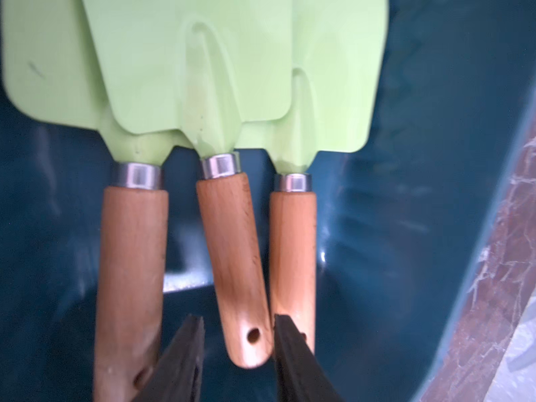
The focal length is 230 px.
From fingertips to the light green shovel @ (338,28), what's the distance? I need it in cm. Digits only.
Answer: 12.8
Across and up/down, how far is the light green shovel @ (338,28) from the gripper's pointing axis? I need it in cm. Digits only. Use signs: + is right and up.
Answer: (4.4, 10.6)
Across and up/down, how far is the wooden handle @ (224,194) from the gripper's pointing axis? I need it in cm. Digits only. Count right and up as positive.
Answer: (-0.5, 4.9)
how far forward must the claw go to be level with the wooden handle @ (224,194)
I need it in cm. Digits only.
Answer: 1.8
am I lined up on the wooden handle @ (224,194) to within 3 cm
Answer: no
